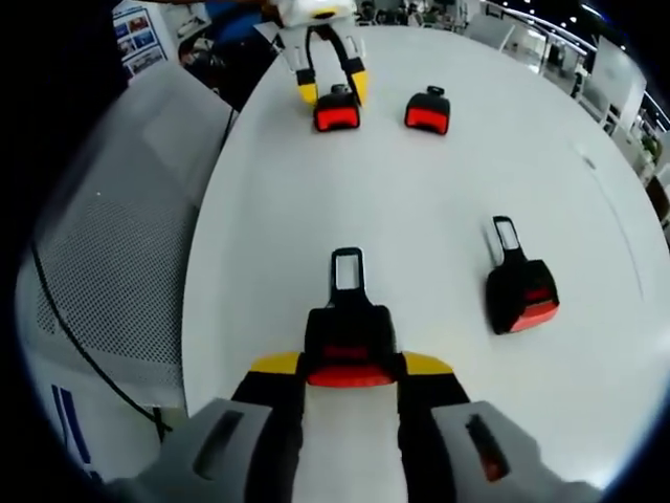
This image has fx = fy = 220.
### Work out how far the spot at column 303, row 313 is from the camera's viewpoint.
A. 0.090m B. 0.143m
B

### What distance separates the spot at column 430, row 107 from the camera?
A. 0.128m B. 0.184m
B

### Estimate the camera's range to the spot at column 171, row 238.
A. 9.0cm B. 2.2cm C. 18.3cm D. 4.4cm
C

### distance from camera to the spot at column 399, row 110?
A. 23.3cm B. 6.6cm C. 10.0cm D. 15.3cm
A

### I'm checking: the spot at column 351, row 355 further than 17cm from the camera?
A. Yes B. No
B

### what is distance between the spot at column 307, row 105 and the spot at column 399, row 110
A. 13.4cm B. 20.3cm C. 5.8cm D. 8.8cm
A

